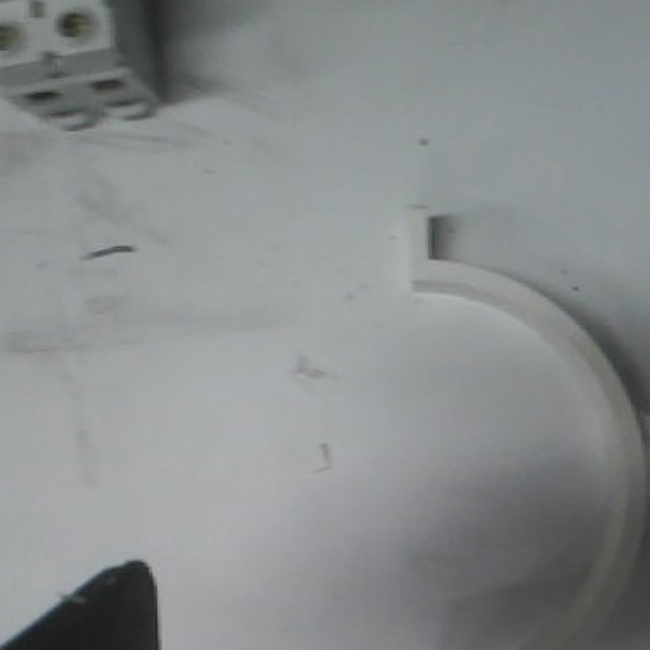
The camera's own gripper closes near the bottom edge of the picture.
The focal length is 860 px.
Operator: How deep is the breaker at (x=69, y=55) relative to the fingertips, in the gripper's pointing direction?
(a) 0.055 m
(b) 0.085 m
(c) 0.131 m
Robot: (c) 0.131 m
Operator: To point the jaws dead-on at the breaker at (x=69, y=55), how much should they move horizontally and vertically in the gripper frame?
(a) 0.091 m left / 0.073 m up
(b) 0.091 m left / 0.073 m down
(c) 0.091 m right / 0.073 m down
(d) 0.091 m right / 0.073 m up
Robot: (a) 0.091 m left / 0.073 m up
